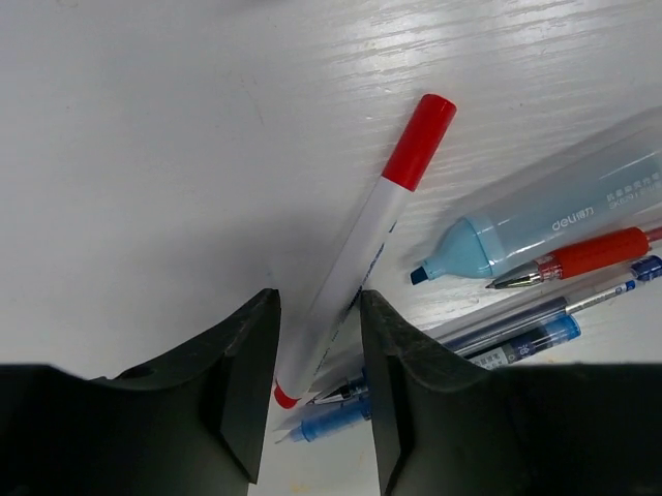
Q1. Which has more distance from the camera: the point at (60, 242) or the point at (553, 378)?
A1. The point at (60, 242).

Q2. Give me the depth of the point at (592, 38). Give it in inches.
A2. 5.1 in.

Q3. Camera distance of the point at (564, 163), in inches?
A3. 5.4 in.

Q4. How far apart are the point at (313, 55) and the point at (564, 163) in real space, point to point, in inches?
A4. 3.6 in.

